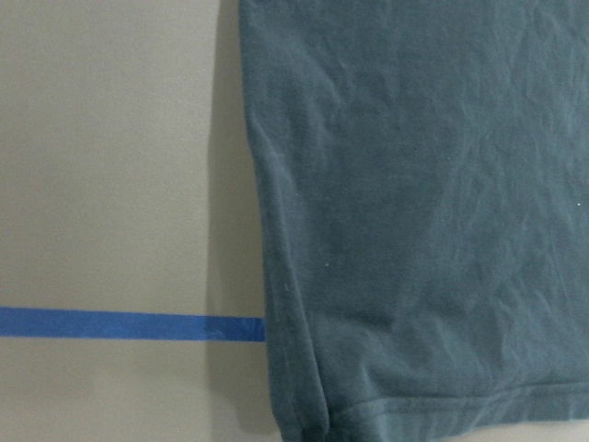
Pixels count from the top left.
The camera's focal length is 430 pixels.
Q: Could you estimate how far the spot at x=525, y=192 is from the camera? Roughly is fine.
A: Around 0.25 metres.
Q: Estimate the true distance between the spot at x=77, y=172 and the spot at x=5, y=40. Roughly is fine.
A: Approximately 0.05 metres.
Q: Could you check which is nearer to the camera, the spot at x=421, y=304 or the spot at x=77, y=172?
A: It's the spot at x=77, y=172.
